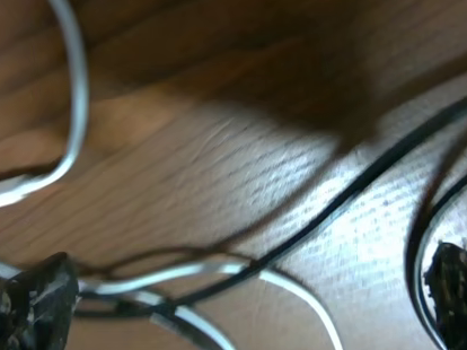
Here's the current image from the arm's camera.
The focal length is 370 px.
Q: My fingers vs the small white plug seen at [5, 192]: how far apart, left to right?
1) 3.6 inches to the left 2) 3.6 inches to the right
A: 1) 3.6 inches to the left
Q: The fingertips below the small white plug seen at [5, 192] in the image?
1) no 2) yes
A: 2) yes
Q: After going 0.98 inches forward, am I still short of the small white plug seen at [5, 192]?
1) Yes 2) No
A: 1) Yes
